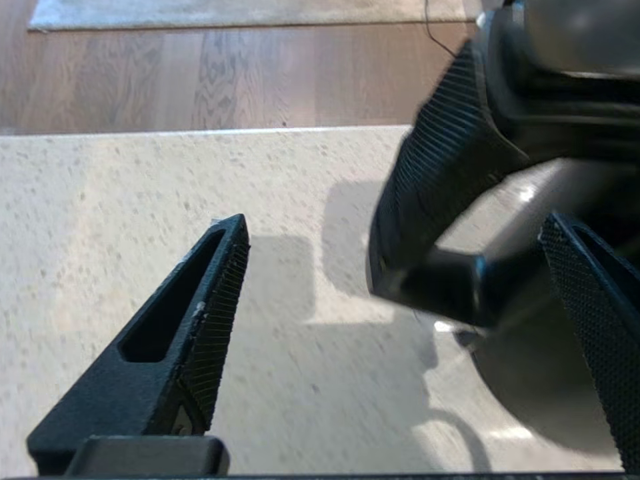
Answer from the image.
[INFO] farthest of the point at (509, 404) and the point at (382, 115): point at (382, 115)
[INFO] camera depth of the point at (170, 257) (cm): 27.3
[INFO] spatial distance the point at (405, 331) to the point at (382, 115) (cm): 125.6
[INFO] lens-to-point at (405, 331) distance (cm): 24.6
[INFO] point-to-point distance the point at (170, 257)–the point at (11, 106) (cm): 154.3
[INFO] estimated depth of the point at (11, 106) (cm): 145.9
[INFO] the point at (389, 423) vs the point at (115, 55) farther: point at (115, 55)
